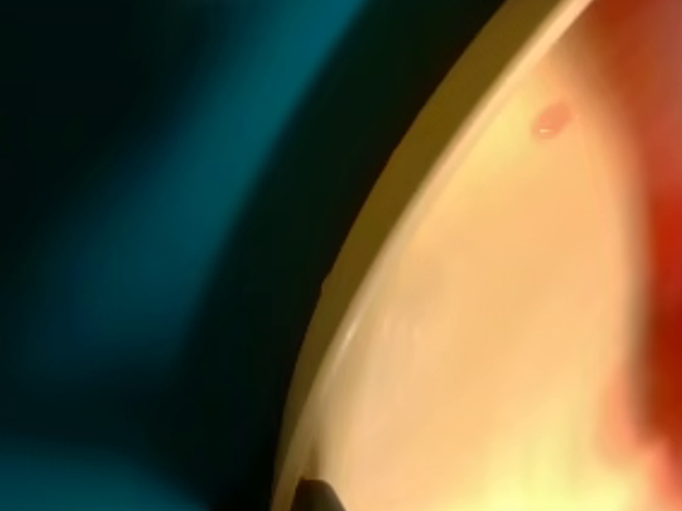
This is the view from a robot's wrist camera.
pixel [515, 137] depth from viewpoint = 0.089 metres
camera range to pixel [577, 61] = 0.087 metres
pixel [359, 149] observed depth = 0.083 metres
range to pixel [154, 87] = 0.070 metres
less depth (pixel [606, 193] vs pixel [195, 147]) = pixel [195, 147]
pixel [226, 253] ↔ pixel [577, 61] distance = 0.044 metres
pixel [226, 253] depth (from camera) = 0.082 metres
